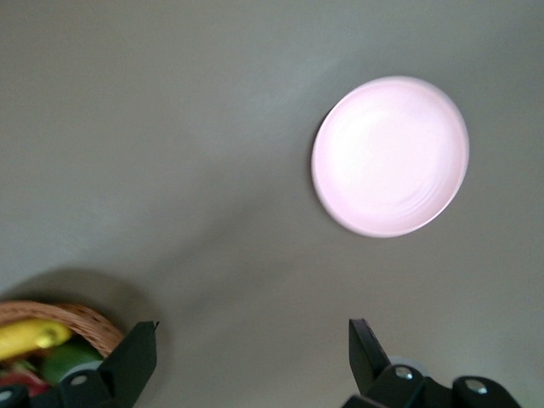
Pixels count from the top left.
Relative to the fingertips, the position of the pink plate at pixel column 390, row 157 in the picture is higher.
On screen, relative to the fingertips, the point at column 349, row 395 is lower.
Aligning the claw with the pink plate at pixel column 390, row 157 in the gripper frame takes 6.6 in to the right and 3.6 in up.
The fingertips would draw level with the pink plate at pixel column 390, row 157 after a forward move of 11.0 in.
